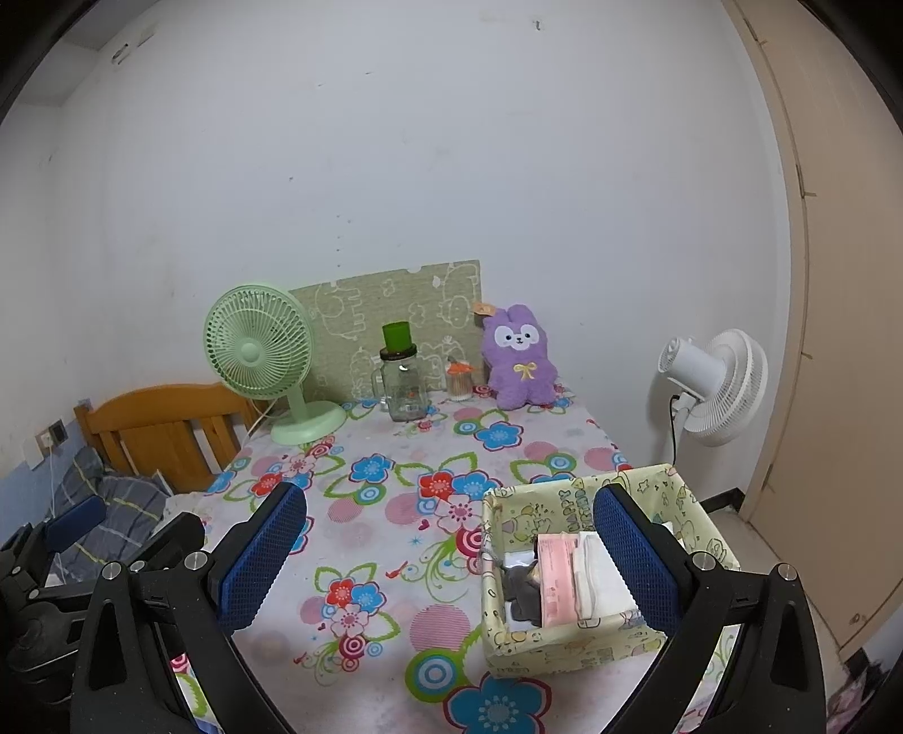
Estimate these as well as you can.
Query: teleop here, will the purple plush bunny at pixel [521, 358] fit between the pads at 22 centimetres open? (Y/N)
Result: Y
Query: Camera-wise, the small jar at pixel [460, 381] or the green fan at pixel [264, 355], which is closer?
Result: the green fan
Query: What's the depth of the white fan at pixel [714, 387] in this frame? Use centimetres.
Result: 61.6 centimetres
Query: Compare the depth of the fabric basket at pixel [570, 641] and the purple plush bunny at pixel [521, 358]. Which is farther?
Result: the purple plush bunny
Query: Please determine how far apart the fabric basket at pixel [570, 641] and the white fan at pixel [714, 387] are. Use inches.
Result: 28.0 inches
